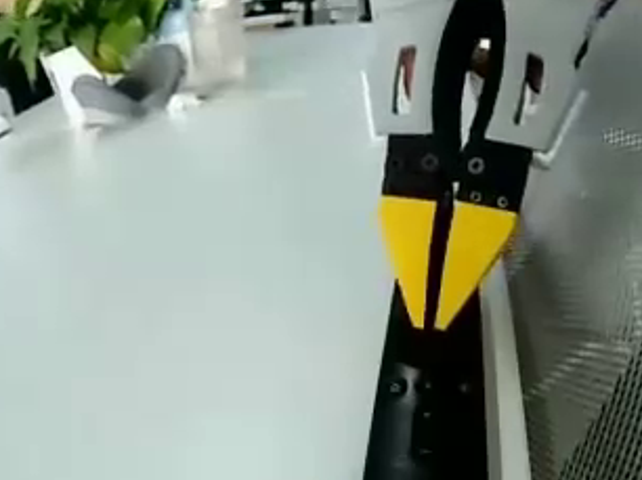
<question>Camera distance of pixel column 242, row 63 in centimeters? Format: JSON</question>
<answer>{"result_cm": 62.7}</answer>
<question>which one closer to camera, pixel column 160, row 380 or pixel column 340, row 273? Format: JSON</question>
<answer>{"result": "pixel column 160, row 380"}</answer>
<question>Compute the depth of pixel column 219, row 334 in camera coordinates. Use centimeters. Format: JSON</question>
<answer>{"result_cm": 19.9}</answer>
<question>how far away is the black remote near column 424, row 468 from the camera in this shot
Use centimeters. Format: JSON</question>
<answer>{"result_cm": 11.1}</answer>
<question>Distance of pixel column 296, row 269 from the lens in centimeters? Format: JSON</question>
<answer>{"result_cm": 23.3}</answer>
<question>Using depth, how far is the black remote near column 424, row 468 from pixel column 296, row 269 in centimeters? Format: JSON</question>
<answer>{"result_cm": 13.7}</answer>
<question>Please determine how far apart pixel column 97, row 225 and pixel column 311, row 252 are. Use centimeters. Format: JSON</question>
<answer>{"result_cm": 18.3}</answer>
